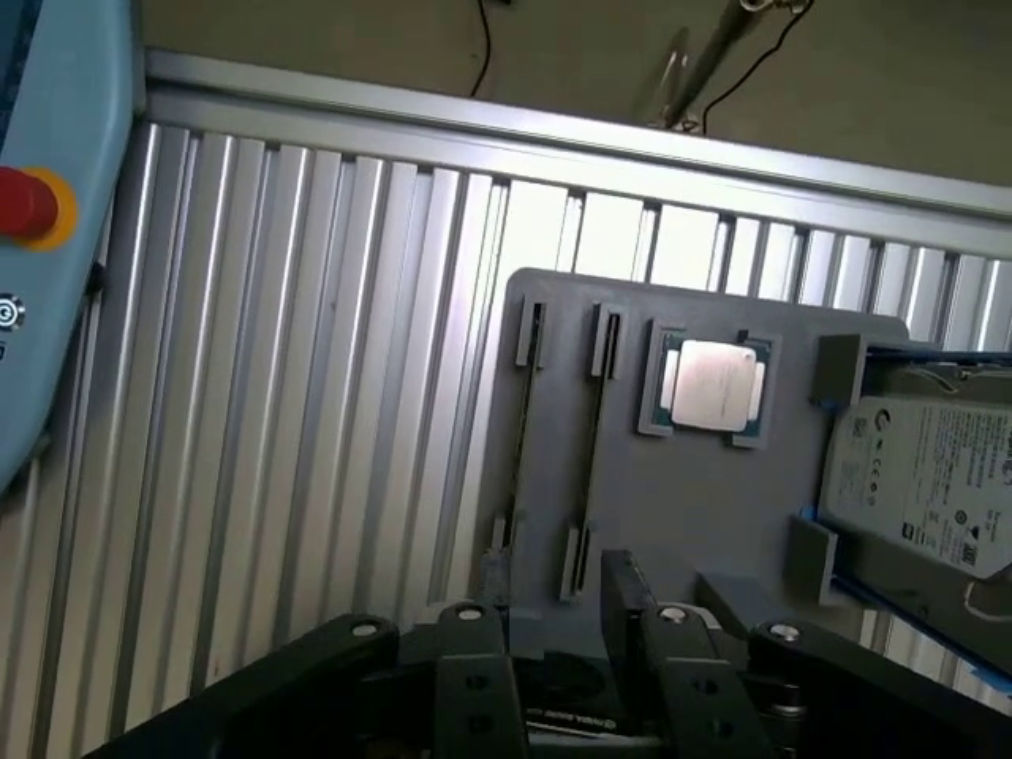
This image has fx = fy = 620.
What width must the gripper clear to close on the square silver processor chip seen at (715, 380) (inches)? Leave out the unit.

1.5

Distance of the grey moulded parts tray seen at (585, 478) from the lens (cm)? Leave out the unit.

31.8

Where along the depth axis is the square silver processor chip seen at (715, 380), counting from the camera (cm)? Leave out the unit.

30.4

